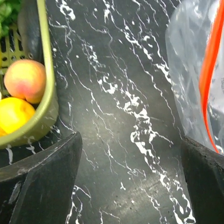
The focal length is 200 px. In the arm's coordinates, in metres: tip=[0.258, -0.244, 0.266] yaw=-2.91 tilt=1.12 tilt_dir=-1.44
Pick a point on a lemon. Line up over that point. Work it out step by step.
Lemon: at (10, 114)
Where the gripper would land: (106, 153)
Offset right in the picture ~ -0.150 m
Offset up in the picture ~ 0.052 m
Picture right, in the arm's axes = (cos(yaw), sin(yaw)) = (cos(-2.91), sin(-2.91)) = (-0.973, -0.230)
Picture up, in the arm's axes = (-sin(yaw), cos(yaw)) = (0.230, -0.973)
Move = offset right * picture right + offset up * picture up = -0.150 * (-0.973, -0.230) + 0.052 * (0.230, -0.973) = (0.158, -0.016) m
New position = tip + move = (0.258, -0.244) + (0.158, -0.016) = (0.416, -0.260) m
Length of the move = sqrt(0.158**2 + (-0.016)**2) = 0.159 m
Lined up before the move (within 0.02 m)? 0.159 >= 0.02, so no
